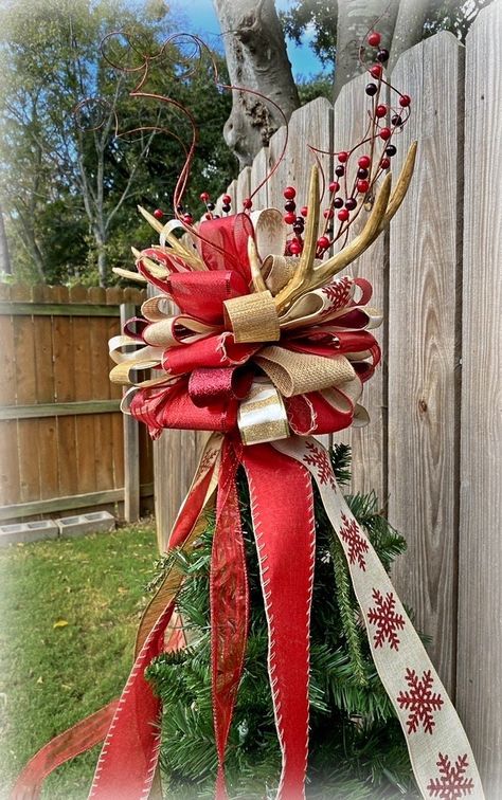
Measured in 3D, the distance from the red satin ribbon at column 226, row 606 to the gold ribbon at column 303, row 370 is 29.3 cm.
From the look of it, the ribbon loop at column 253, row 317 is 80.9 cm from the camera.
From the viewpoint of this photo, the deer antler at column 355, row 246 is 86.0 cm away.
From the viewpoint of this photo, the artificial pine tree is 84.3 cm away.
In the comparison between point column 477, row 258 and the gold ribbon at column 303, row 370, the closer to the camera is the gold ribbon at column 303, row 370.
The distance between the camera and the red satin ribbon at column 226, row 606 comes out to 84.3 cm.
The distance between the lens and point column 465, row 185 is 105.4 cm.
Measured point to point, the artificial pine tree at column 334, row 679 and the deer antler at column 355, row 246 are 51.7 cm apart.
